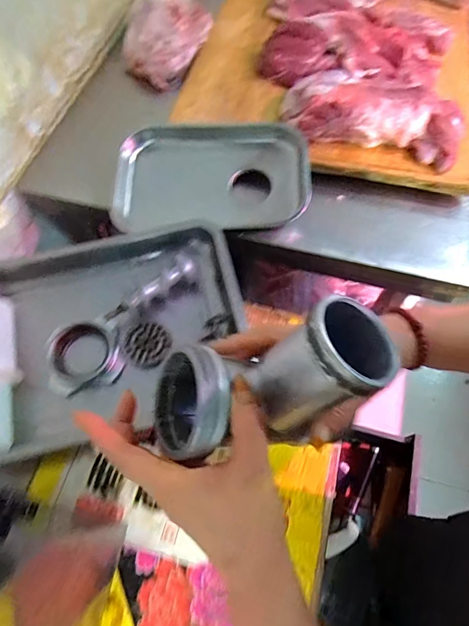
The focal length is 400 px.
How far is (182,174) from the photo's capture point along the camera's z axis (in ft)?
2.320

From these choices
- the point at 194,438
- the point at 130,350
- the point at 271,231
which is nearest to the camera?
the point at 194,438

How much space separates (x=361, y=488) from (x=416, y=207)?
546mm

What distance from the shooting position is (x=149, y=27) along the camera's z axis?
80.0cm

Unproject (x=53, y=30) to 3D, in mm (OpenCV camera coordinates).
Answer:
(-331, -517, 727)

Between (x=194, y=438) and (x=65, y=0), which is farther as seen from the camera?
(x=65, y=0)

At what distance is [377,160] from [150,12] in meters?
0.554

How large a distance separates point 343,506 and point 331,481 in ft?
1.134

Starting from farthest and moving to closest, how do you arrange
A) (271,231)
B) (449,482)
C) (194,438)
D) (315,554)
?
(449,482) > (271,231) > (315,554) > (194,438)

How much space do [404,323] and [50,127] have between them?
74.3 cm

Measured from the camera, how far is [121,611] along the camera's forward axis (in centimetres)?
44.5

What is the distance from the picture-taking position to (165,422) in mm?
316

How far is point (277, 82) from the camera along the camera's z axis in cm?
77.2

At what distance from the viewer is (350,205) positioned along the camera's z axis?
2.208 ft

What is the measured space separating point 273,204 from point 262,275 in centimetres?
25.6

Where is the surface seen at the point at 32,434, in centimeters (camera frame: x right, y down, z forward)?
(-26.4, 15.8, 51.9)

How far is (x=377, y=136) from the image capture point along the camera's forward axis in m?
0.657

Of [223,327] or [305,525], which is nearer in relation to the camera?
[305,525]

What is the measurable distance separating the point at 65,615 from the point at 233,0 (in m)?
1.078

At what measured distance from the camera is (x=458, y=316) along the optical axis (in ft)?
1.125

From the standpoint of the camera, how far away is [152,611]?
0.444 metres

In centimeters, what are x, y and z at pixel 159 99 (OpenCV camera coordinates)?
(-15.6, -44.4, 82.4)
